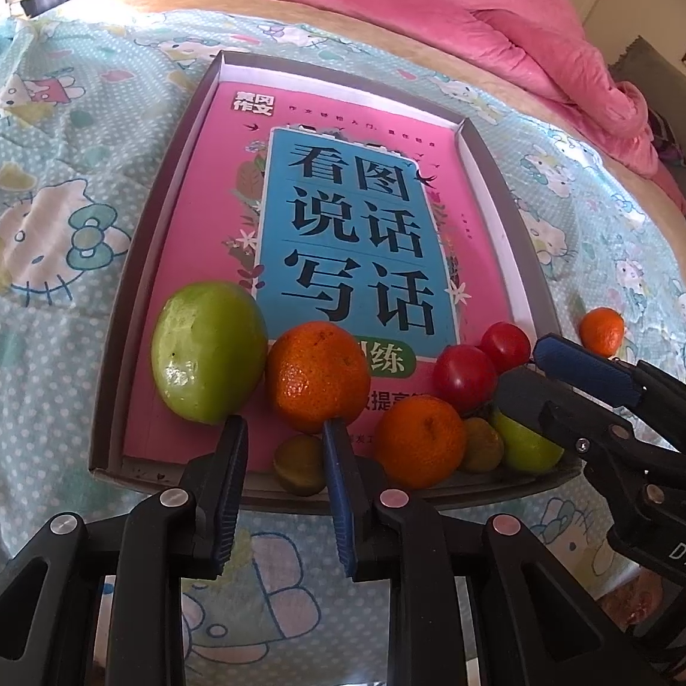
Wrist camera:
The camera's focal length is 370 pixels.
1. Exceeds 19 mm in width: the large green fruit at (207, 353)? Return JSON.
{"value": true}
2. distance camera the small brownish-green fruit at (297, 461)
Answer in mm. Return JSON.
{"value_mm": 124}
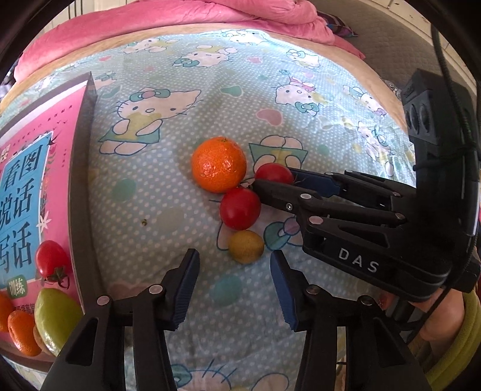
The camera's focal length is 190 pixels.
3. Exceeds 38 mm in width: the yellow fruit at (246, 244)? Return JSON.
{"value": false}
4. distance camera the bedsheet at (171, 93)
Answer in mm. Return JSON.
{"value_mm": 183}
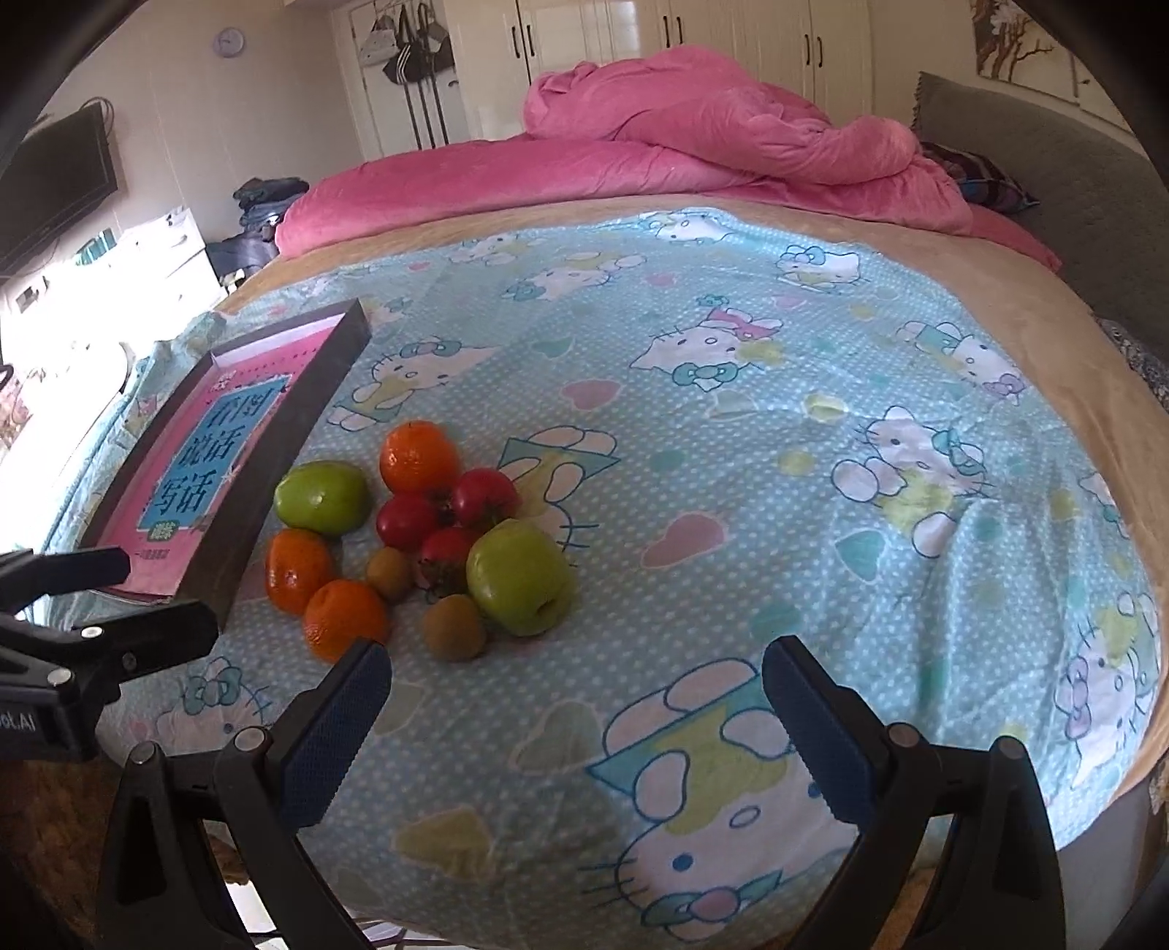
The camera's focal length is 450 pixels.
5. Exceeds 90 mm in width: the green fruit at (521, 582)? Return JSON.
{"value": false}
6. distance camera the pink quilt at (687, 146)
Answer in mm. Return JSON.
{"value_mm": 511}
